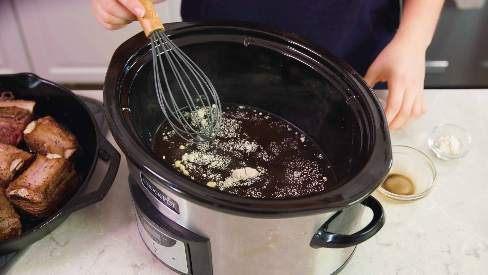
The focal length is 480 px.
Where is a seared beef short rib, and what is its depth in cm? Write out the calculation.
Pixel: (43, 186)
Endpoints: (14, 205), (73, 167)
Size in the image = sqrt((73 - 14)**2 + (205 - 167)**2) = 70 px
Actual size ~ 8.7 cm
Depth = focal length * actual size / size in the image = 480 * 8.7 / 70 = 59.7 cm
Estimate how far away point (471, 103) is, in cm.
76.2
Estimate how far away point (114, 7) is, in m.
0.544
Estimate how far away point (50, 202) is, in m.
0.580
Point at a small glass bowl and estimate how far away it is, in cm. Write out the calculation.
Pixel: (412, 171)
Endpoints: (408, 202), (413, 148)
Size in the image = sqrt((413 - 408)**2 + (202 - 148)**2) = 54 px
Actual size ~ 7.4 cm
Depth = focal length * actual size / size in the image = 480 * 7.4 / 54 = 65.8 cm
